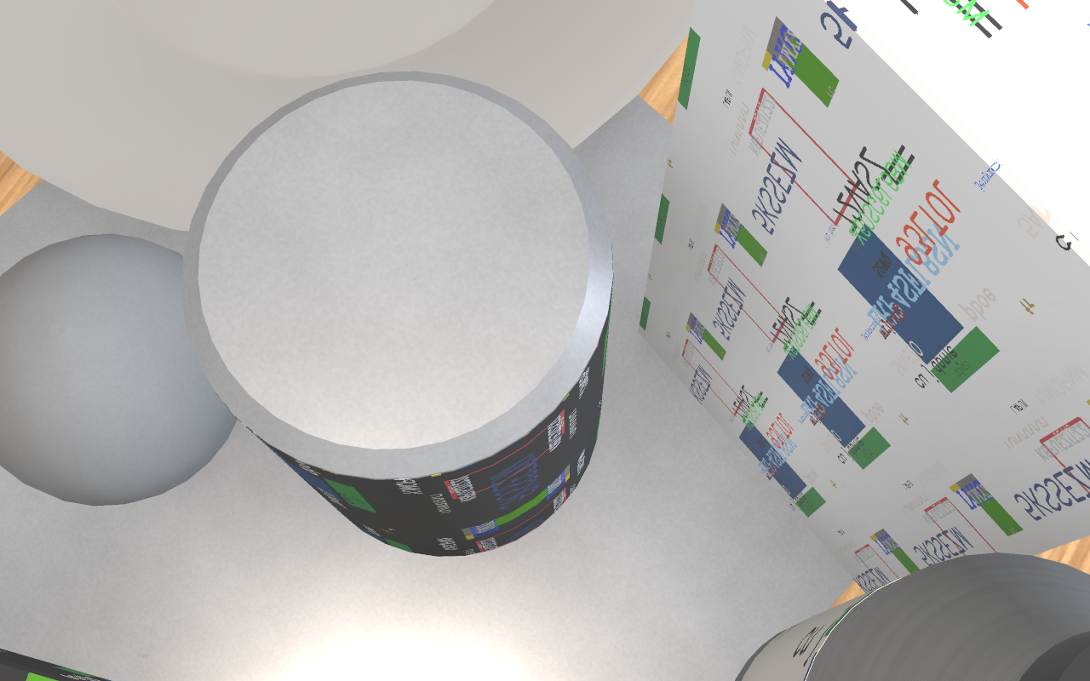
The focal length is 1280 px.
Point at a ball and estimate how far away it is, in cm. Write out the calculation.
Pixel: (102, 374)
Opposite edges: (118, 235), (118, 504)
Size in the image = 504 − 235 = 269 px
True size ≈ 5.9 cm
Depth = focal length × true size ÷ size in the image = 1280 × 5.9 ÷ 269 = 28.1 cm
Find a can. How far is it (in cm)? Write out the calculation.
Pixel: (409, 306)
Opposite edges: (279, 457), (565, 142)
Size in the image = √((565 − 279)² + (457 − 142)²) = 425 px
True size ≈ 7.3 cm
Depth = focal length × true size ÷ size in the image = 1280 × 7.3 ÷ 425 = 22.0 cm
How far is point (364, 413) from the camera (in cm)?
20.7
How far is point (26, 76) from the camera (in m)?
0.34
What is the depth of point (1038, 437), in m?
0.17
